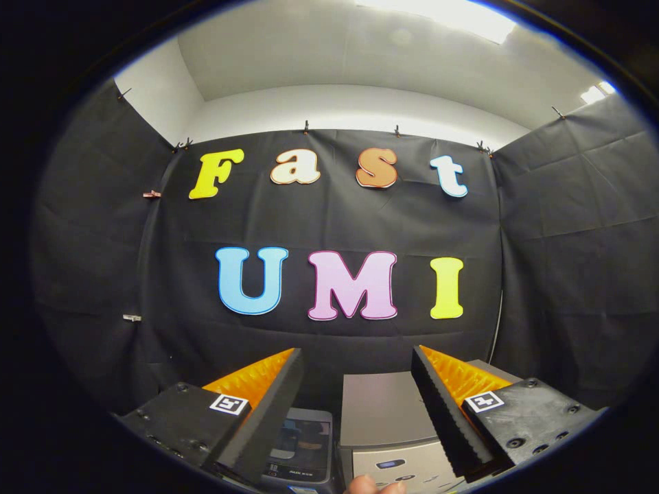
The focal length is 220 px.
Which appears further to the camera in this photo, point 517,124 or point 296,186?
point 517,124

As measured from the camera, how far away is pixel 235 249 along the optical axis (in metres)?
0.91

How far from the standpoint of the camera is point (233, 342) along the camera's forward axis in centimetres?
78.5

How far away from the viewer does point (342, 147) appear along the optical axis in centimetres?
105.8

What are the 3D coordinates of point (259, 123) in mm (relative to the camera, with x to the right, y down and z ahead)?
(-479, -908, 1201)

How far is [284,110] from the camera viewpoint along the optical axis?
1.24m

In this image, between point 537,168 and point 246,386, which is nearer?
point 246,386

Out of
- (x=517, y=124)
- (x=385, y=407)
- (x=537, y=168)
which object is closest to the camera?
(x=385, y=407)

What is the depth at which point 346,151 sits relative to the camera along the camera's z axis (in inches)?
41.27

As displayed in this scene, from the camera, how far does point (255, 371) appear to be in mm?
103

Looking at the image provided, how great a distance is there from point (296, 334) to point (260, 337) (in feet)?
0.49

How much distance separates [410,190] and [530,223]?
599 mm

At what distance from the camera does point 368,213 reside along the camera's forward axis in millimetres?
954

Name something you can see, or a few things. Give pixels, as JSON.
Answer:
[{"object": "lit ceiling panel", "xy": [443, 15]}, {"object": "small grey washing machine", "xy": [388, 425]}]

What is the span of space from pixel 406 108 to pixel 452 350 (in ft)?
5.50

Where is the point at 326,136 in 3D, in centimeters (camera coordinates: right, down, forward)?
(-3.6, -68.3, 108.5)

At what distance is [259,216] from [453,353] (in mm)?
1090

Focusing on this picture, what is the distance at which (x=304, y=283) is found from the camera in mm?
866
